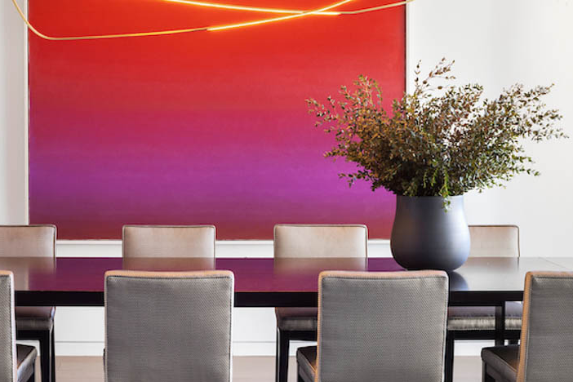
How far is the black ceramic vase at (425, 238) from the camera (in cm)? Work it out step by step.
Opposite edges: (391, 234), (469, 234)
Actual size ≈ 31.2 cm
Size in pixels = 469 − 391 = 78 px
Focal length ≈ 840 px
Distance = focal length × actual size / size in pixels = 840 × 31.2 / 78 = 336.0 cm
